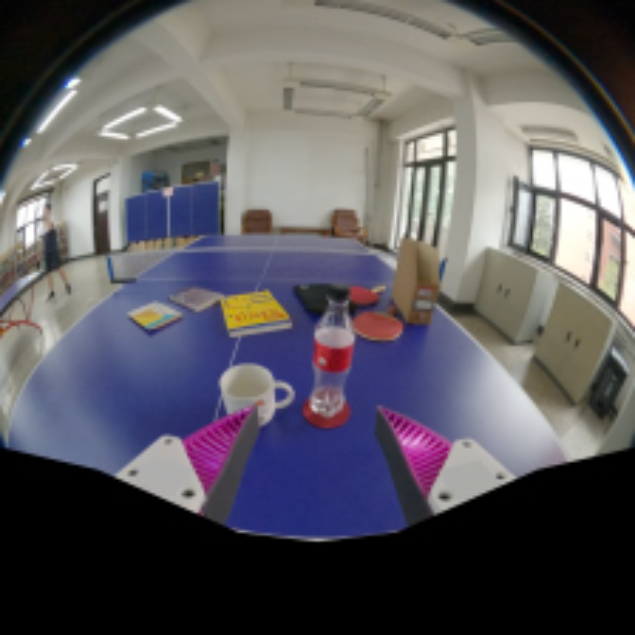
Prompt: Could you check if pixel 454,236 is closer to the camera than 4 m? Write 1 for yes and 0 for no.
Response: 1

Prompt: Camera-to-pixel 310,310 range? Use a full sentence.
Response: The distance from the camera to pixel 310,310 comes out to 0.852 m.

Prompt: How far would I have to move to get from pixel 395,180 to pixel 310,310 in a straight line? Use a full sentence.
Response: The distance separating pixel 395,180 and pixel 310,310 is roughly 5.896 m.

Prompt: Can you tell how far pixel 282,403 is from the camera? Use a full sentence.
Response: From the viewpoint of this photo, pixel 282,403 is 0.425 m away.

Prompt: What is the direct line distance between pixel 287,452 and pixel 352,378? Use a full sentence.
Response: The estimated distance from pixel 352,378 to pixel 287,452 is 0.237 m.

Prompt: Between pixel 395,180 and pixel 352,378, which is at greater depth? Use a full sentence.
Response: Depth comparison of pixel 395,180 and pixel 352,378: the farther is pixel 395,180.

